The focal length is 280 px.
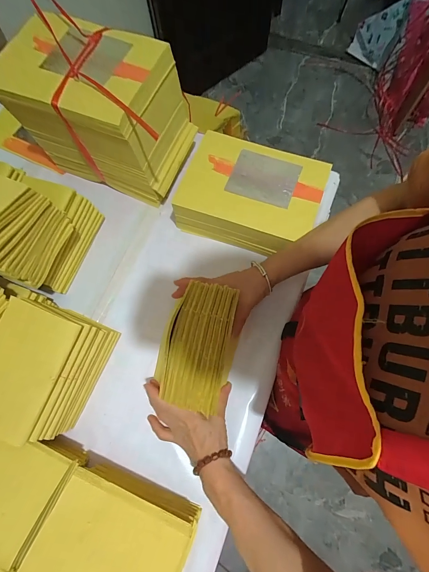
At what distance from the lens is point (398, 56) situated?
1697 mm

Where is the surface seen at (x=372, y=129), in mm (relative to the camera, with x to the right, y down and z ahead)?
(997, -981, 1828)

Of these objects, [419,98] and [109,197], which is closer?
[109,197]

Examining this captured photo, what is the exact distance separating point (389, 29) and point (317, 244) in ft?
6.99

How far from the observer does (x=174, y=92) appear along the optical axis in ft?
1.53

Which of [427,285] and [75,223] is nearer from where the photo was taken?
[427,285]

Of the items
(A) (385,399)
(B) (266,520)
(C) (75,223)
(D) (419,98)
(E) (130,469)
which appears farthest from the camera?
(D) (419,98)

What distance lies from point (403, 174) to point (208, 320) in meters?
1.77

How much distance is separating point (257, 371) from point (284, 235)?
22.1 centimetres

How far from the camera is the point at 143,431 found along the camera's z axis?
0.45 meters

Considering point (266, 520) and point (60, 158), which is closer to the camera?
point (266, 520)

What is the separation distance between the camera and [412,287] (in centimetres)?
19.3

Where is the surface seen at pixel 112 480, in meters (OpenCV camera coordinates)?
(-0.132, 0.253, 0.358)

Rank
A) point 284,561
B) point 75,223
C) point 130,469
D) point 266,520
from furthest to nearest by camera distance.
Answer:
point 75,223 → point 130,469 → point 266,520 → point 284,561

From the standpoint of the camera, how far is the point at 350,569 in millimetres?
972

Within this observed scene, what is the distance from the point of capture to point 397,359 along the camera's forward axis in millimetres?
188

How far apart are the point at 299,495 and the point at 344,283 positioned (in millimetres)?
1269

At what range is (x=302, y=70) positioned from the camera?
199.1 cm

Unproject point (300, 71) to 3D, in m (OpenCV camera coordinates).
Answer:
(0.582, -1.450, 1.993)

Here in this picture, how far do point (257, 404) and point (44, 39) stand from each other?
0.63 meters

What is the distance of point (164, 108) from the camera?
465mm

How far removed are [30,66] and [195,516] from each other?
65.4 centimetres

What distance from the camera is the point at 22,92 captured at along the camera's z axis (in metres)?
0.41
